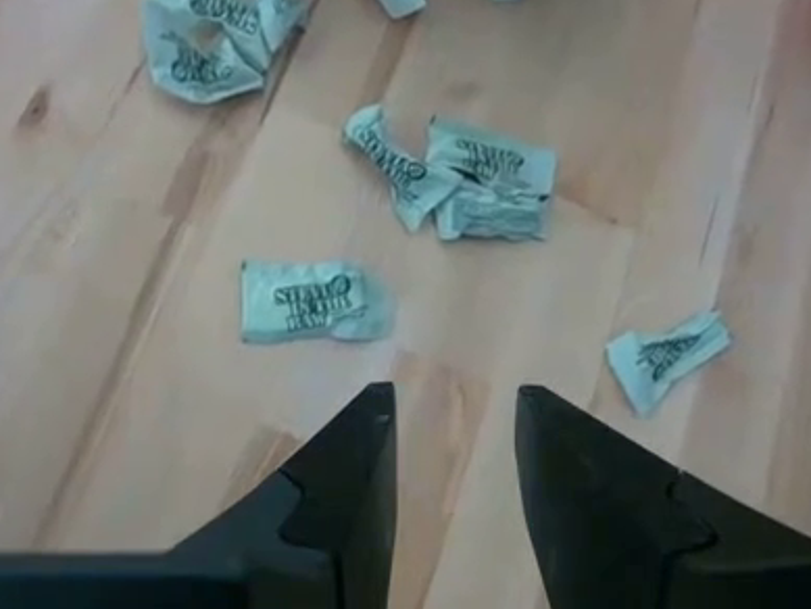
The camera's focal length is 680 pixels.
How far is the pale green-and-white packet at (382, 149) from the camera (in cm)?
28.7
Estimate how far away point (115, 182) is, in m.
0.269
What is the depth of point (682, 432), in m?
0.296
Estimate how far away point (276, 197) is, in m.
0.281
